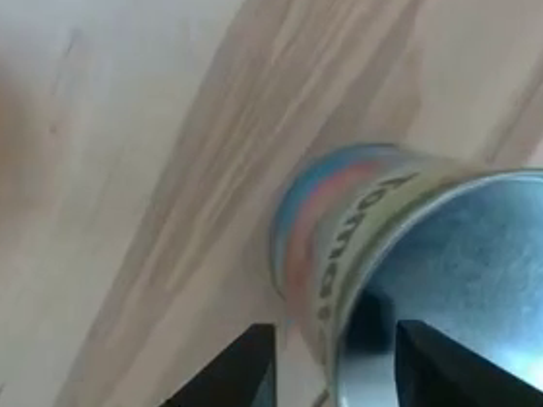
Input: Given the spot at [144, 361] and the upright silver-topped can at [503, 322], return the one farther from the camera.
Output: The spot at [144, 361] sits farther back.
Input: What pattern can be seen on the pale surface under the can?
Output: Wood grain streaks
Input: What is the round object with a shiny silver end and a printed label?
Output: It is a metal can.
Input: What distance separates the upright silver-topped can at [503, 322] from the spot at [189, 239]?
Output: It comes to 10.7 cm.
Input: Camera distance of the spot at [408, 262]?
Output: The depth is 11.3 cm.
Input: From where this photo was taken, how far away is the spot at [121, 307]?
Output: 19.7 cm or so.
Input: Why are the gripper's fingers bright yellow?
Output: The gripper's fingers are not yellow; they are black.
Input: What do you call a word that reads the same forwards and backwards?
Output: A palindrome
